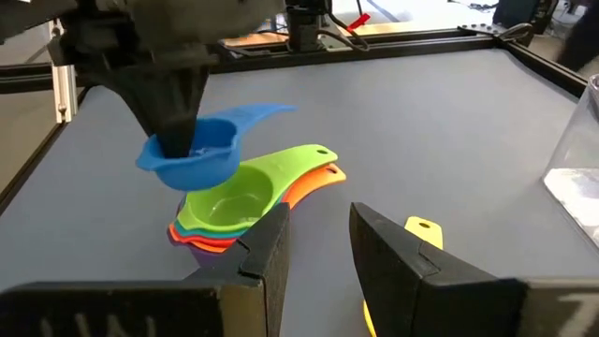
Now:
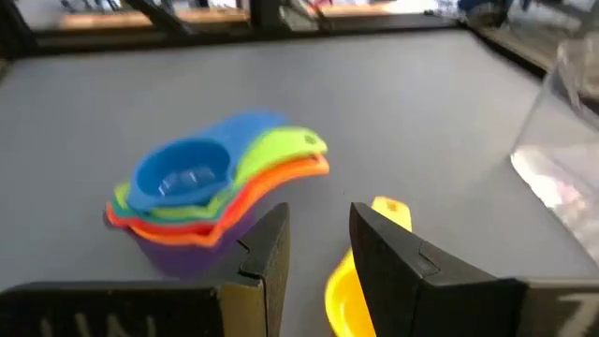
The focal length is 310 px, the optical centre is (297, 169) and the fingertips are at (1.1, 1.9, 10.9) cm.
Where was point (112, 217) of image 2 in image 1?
[177, 236]
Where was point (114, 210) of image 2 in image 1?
[178, 230]
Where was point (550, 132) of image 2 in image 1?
[585, 154]
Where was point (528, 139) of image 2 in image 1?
[562, 160]
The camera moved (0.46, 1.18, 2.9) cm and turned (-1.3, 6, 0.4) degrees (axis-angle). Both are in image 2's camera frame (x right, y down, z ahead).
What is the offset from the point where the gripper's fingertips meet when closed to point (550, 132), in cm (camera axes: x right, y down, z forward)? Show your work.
In image 1: (585, 154)
Lens distortion: small
Without the rotation = (585, 154) rotated by (1.3, -6, -0.4) degrees = (530, 147)
Disparity in x = 530 - 550 = -20 px
Pixels from centre = 530 - 297 = 233 px
Depth = (focal length · move right - pixels from centre · move ahead) / disparity = (310 · 0.46 - 233 · 2.9) / (-20) = (142.6 - 675.7) / (-20) = -533.1 / (-20) = 26.7 cm
Right of the camera ≈ 22.2 cm
Down from the camera ≈ -3.2 cm
From the fingertips = (right, down, depth) - fingertips = (22.2, -3.2, 26.7) - (1.1, 1.9, 10.9) = (21.1, -5.1, 15.8) cm
Between the fingers? no
